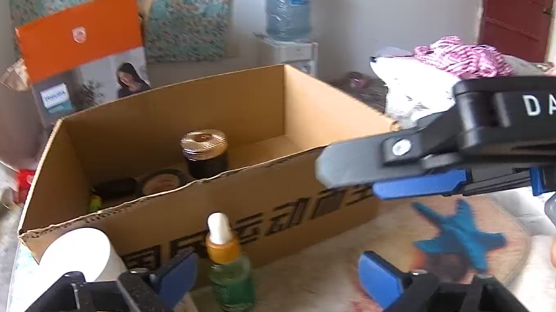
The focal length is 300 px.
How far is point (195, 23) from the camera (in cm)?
150.3
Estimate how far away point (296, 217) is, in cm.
25.3
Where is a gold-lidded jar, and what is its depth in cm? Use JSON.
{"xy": [205, 146], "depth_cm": 36.5}
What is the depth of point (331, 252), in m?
0.288
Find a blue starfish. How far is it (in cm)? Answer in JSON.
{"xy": [460, 238], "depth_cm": 29.1}
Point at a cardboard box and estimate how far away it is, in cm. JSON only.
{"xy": [278, 115], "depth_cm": 44.6}
